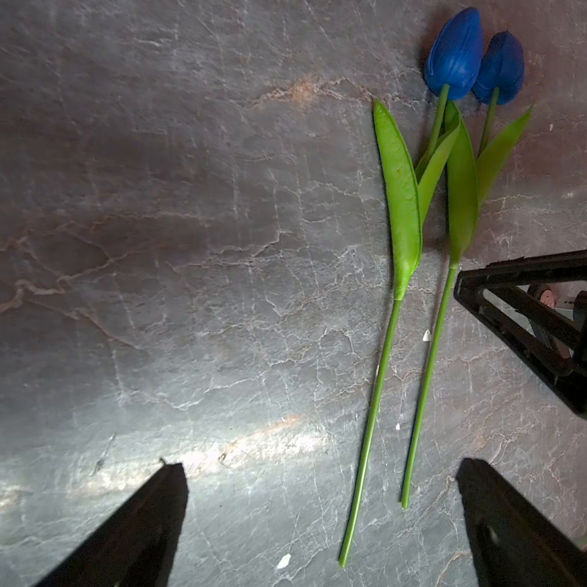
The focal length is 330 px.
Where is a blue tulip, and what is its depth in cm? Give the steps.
Position in the image: (452, 64)
Edge pixels: (433, 45), (480, 58)
Apparent size = √((480 − 433)² + (58 − 45)²) = 49 px
Real size ≈ 3.1 cm
Distance from the camera = focal length × real size ÷ apparent size = 330 × 3.1 ÷ 49 = 20.9 cm
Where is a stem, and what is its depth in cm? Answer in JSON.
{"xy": [423, 400], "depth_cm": 23.6}
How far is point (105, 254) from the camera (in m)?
0.134
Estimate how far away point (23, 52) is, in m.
0.118
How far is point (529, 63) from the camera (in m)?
0.289
